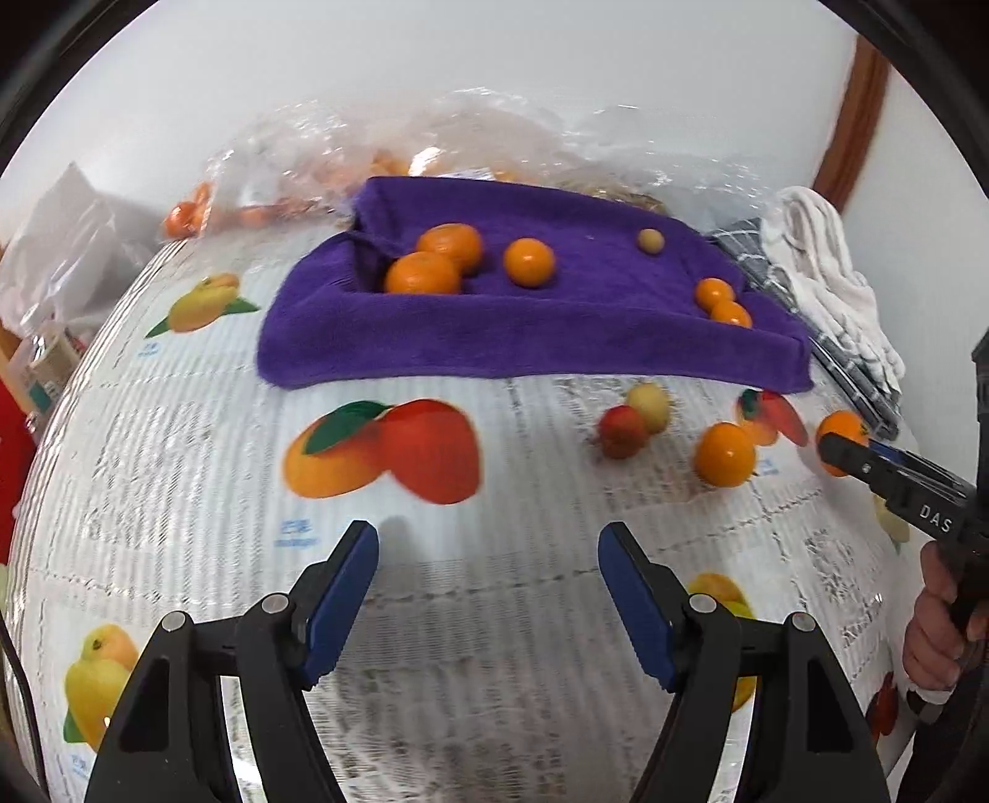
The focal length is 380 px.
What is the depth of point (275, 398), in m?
0.159
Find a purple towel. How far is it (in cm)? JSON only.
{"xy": [616, 307], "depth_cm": 18.0}
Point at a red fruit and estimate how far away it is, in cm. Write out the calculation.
Position in the image: (623, 433)
Edge pixels: (614, 407), (630, 456)
Size in pixels = sqrt((630 - 614)^2 + (456 - 407)^2) = 52 px
Actual size: about 2.3 cm
Depth = focal length * actual size / size in pixels = 380 * 2.3 / 52 = 16.8 cm
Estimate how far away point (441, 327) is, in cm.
16.7
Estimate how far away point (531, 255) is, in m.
0.220
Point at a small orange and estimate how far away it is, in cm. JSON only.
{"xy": [530, 260], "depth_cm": 22.0}
